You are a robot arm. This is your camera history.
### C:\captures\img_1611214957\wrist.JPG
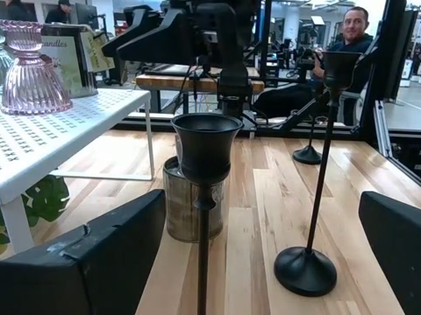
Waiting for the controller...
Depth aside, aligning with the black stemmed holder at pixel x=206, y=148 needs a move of 2.5 cm left and 1.7 cm up.
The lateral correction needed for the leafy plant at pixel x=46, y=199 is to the left.
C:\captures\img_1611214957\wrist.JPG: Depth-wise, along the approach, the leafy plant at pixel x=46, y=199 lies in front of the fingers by 18.5 cm.
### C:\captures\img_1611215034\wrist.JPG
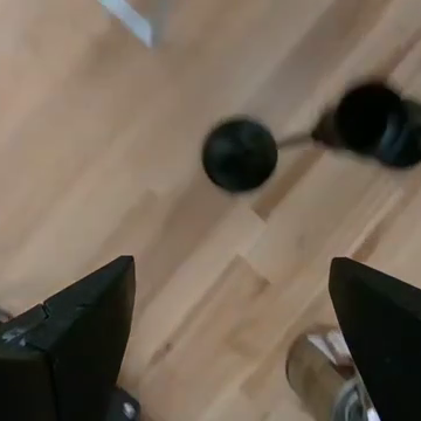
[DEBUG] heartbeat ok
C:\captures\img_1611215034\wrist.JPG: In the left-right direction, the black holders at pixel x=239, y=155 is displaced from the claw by 2.7 cm right.
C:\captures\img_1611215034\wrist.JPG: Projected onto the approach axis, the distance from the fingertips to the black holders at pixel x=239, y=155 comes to 25.9 cm.
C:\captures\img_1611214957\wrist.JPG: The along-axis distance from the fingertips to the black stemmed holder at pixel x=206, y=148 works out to 2.2 cm.
